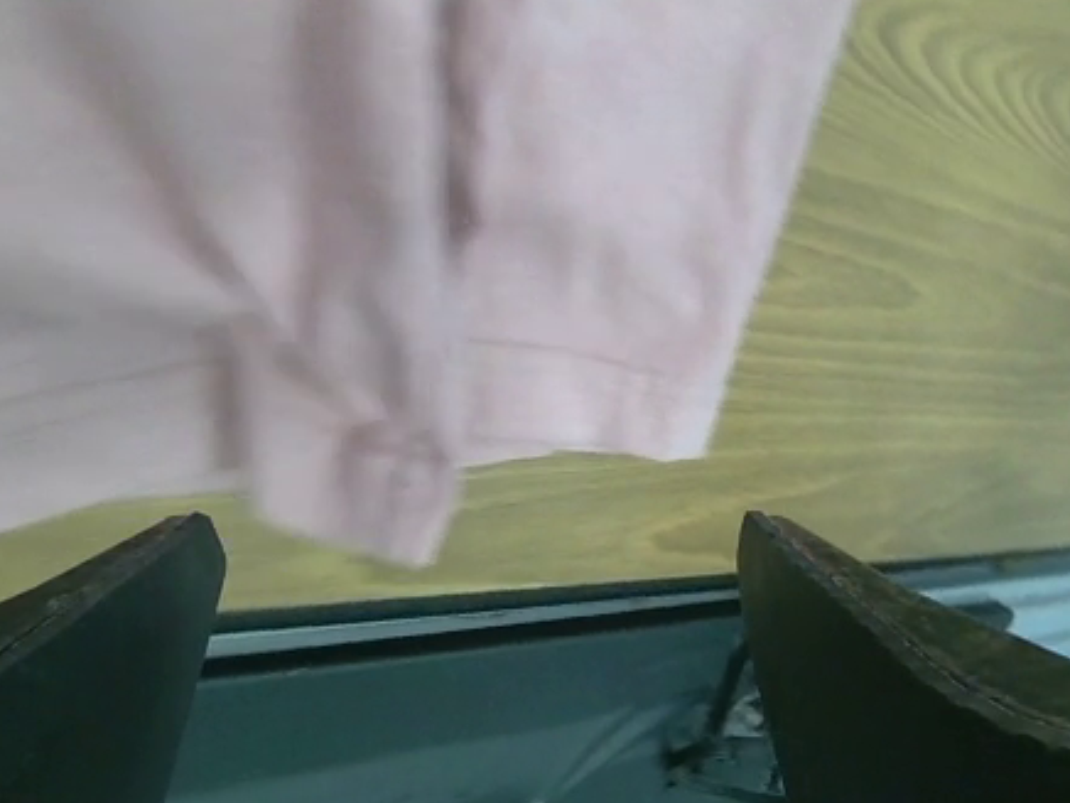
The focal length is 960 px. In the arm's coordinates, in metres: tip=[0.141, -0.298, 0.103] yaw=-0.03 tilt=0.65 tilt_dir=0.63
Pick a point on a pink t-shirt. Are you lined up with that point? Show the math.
Pink t-shirt: at (330, 168)
Spot straight below the gripper: (274, 331)
Error right in the image ~ 0.017 m
Error up in the image ~ 0.036 m
Image right, in the arm's axes = (cos(yaw), sin(yaw)) = (cos(-0.03), sin(-0.03)) = (1.000, -0.030)
Image up, in the arm's axes = (-sin(yaw), cos(yaw)) = (0.030, 1.000)
Move = error right * image right + error up * image up = 0.017 * (1.000, -0.030) + 0.036 * (0.030, 1.000) = (0.018, 0.035) m
Goal = tip + move = (0.141, -0.298) + (0.018, 0.035) = (0.159, -0.263) m
Length of the move = sqrt(0.018**2 + 0.035**2) = 0.039 m
Lined up (within 0.02 m)? 0.039 >= 0.02, so no
